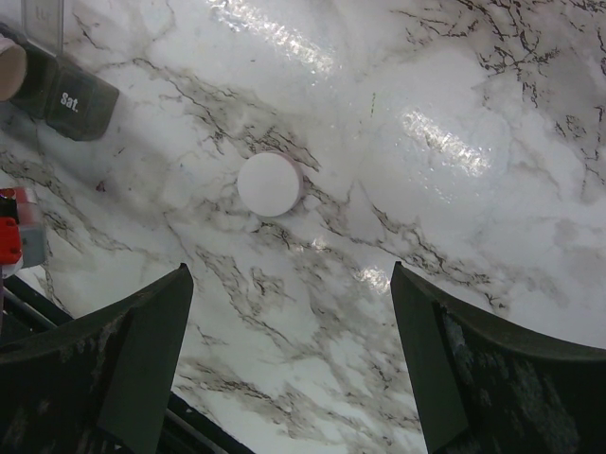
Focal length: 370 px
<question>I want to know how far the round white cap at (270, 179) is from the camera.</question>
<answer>~22.2 cm.</answer>
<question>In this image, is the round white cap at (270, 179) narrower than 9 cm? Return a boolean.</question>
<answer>True</answer>
